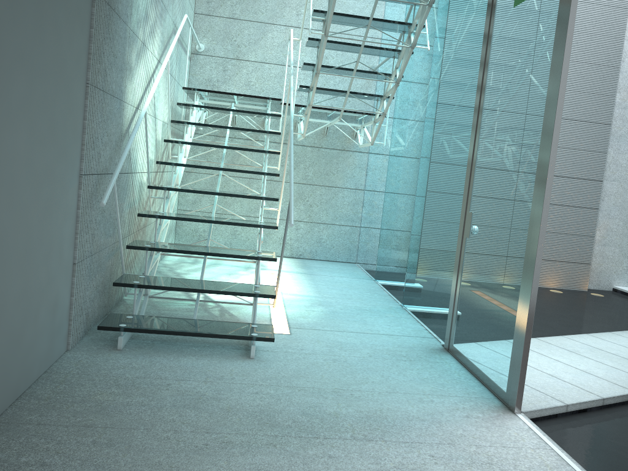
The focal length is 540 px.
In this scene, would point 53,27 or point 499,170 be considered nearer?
point 53,27

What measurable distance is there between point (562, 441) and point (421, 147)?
2.30 m

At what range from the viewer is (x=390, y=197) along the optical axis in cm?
474

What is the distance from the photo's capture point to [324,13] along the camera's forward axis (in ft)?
12.9

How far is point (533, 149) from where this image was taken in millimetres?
2373

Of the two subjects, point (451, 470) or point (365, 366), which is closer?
point (451, 470)

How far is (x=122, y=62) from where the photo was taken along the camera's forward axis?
2937 mm

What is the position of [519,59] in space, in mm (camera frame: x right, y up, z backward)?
(978, 748, -2591)

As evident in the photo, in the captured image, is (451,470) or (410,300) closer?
(451,470)

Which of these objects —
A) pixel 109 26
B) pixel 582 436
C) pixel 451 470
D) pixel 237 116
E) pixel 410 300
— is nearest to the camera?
pixel 451 470

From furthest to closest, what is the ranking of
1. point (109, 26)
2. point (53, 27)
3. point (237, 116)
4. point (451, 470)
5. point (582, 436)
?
point (237, 116) → point (109, 26) → point (582, 436) → point (53, 27) → point (451, 470)

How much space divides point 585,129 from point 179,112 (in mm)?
4309

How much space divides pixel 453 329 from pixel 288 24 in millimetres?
3840

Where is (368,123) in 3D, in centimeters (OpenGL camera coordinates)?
(52, 88, -517)

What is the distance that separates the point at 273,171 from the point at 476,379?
11.7ft

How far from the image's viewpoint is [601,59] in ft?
19.3

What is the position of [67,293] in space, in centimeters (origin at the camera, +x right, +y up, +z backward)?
(-110, -34, -242)

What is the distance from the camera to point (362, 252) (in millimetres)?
5664

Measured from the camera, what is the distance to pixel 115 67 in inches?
110

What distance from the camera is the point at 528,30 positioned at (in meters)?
2.52

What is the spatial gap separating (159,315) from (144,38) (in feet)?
5.64

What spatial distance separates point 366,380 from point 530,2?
1.92 metres

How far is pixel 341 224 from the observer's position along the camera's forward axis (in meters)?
5.91
